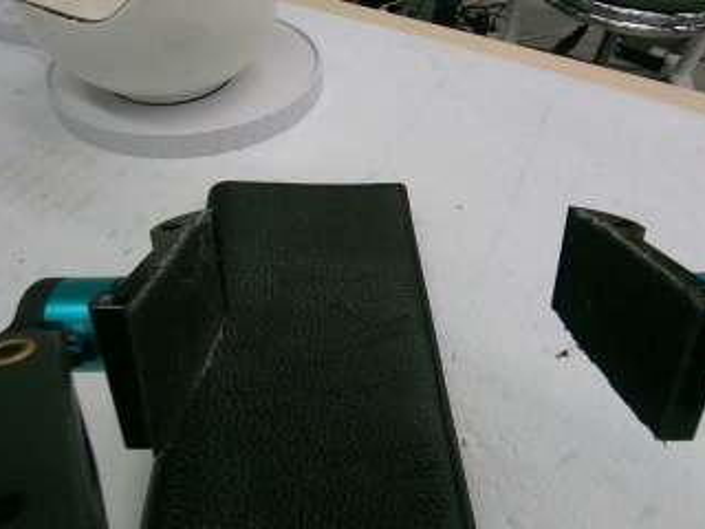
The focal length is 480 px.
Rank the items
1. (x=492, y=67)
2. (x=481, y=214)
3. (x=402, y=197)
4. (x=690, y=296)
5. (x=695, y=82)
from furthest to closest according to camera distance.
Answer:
(x=695, y=82), (x=492, y=67), (x=481, y=214), (x=402, y=197), (x=690, y=296)

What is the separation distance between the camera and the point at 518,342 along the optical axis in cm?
19.2

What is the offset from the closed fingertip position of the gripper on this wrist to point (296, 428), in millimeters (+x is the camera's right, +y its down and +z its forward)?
(-26, 44, 35)

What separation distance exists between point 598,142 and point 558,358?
16.4 centimetres

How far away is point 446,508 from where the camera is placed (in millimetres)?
135

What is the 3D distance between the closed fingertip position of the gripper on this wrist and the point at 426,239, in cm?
12.0

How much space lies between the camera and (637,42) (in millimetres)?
1734

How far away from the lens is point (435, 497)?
136 millimetres

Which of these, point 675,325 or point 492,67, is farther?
point 492,67

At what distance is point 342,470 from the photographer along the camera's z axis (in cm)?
14.0

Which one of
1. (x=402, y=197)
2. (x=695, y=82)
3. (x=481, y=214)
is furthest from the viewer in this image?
(x=695, y=82)

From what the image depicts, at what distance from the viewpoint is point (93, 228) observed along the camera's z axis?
0.223 meters

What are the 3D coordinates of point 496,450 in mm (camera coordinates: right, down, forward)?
(49, 64, 164)

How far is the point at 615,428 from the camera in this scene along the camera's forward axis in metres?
0.170

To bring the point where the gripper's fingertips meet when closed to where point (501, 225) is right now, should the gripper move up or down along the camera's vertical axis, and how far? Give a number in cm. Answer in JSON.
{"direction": "up", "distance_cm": 2.5}

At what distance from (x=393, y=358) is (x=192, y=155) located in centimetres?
16.6

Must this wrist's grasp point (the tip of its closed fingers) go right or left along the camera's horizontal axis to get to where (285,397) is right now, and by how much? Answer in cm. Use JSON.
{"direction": "left", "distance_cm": 3.0}

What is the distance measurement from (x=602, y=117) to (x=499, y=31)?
5.723 ft

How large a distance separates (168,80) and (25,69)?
146mm

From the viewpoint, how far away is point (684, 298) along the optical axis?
0.250 ft

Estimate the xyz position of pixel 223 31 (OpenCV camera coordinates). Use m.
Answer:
(-0.063, -0.113, 0.232)

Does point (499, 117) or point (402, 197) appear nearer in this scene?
point (402, 197)

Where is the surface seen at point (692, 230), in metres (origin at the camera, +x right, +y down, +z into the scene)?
(0.173, -0.017, 0.241)

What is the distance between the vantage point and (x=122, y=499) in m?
0.148

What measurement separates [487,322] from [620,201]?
0.387ft

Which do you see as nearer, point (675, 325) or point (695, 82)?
point (675, 325)

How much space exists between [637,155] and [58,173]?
0.324 m
